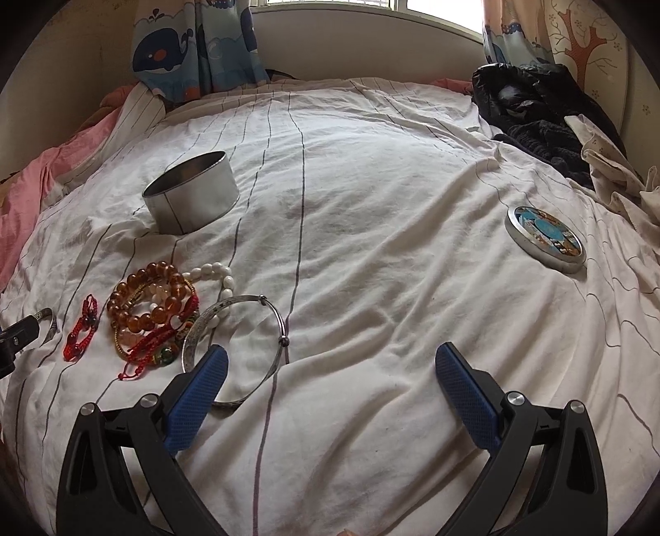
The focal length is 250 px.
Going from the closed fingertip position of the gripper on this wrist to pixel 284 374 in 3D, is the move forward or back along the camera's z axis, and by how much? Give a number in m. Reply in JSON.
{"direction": "back", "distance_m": 0.019}

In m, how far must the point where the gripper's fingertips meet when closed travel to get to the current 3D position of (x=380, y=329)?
0.028

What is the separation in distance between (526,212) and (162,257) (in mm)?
350

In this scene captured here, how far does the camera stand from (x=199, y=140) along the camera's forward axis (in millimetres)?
430

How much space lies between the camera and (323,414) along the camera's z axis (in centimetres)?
9.5

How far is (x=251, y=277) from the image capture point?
6.70 inches

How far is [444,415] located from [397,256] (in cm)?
10.8

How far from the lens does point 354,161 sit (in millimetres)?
269

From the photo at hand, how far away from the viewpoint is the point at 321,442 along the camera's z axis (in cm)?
8.5

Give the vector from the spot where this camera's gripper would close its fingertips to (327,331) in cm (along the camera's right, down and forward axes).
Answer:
(-0.3, -0.7, 0.5)

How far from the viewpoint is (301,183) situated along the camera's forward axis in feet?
0.770

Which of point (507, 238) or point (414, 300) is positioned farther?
point (507, 238)

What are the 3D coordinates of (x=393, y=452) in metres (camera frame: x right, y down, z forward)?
(0.026, 0.073, 0.084)

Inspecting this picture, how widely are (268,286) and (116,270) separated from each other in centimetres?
15.4

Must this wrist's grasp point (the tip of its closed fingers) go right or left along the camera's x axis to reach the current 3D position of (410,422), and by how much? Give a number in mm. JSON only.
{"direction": "right", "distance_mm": 33}

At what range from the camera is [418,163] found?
274 millimetres

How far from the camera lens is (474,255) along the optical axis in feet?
0.554

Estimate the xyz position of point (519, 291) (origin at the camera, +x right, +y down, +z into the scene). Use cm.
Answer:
(12.4, 1.0, 13.3)

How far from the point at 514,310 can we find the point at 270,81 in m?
1.109

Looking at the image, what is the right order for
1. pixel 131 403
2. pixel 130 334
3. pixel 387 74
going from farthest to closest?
pixel 387 74
pixel 130 334
pixel 131 403

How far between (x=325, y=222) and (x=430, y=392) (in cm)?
14.4

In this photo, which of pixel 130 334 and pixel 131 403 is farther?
pixel 130 334

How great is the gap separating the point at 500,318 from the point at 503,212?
16.1cm

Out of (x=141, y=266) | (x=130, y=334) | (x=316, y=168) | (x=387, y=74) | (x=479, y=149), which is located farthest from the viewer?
(x=387, y=74)

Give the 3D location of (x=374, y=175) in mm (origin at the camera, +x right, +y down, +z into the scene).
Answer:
(43, -102, 240)

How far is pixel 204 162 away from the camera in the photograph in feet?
0.786

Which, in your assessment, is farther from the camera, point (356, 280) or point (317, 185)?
point (317, 185)
